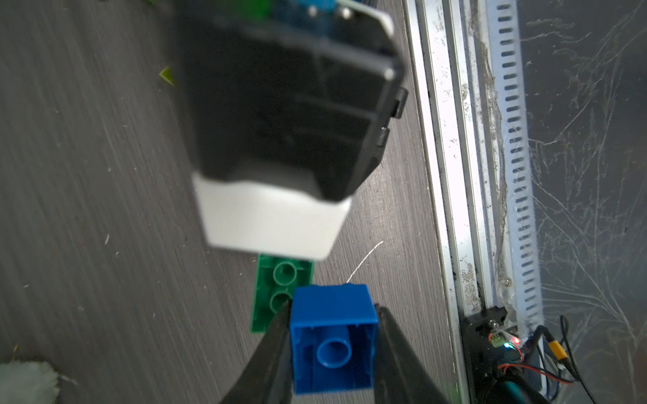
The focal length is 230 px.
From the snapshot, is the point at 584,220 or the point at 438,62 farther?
the point at 584,220

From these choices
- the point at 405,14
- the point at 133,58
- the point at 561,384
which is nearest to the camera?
the point at 133,58

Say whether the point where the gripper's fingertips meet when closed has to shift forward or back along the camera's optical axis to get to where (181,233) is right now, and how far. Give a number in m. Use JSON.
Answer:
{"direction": "forward", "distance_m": 0.110}

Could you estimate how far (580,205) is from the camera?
280mm

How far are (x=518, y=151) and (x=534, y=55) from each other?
0.326ft

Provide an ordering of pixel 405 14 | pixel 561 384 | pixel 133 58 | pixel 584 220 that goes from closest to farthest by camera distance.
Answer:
pixel 133 58, pixel 405 14, pixel 561 384, pixel 584 220

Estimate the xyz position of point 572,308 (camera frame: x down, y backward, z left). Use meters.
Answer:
(0.139, -0.293, -0.315)

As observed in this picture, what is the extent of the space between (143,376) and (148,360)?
0.58 inches

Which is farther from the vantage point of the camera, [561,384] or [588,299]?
[588,299]

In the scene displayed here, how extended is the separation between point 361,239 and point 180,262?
174 mm

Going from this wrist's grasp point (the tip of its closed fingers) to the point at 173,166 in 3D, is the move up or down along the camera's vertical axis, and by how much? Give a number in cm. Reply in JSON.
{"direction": "up", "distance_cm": 7.4}

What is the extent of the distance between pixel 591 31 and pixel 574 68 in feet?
0.149

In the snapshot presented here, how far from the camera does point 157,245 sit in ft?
0.666

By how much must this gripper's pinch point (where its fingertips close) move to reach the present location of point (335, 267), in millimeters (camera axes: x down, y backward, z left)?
(21, -140, -6)

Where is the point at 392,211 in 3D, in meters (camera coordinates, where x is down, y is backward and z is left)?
(0.017, -0.242, -0.067)

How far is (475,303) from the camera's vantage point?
0.269m

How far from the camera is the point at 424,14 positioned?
22.8 centimetres

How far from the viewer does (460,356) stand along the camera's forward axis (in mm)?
273

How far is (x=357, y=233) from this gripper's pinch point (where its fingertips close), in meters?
0.145

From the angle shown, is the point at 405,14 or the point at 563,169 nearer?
the point at 405,14

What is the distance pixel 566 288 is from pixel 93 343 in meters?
0.519

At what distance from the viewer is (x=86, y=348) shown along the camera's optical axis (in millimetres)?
201

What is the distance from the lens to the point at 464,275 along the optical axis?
0.263 metres

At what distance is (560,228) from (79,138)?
50.4 centimetres

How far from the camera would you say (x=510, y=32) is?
243mm

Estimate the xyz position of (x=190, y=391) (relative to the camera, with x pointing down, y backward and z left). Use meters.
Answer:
(0.180, -0.220, 0.136)

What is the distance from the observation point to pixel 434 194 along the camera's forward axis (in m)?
0.249
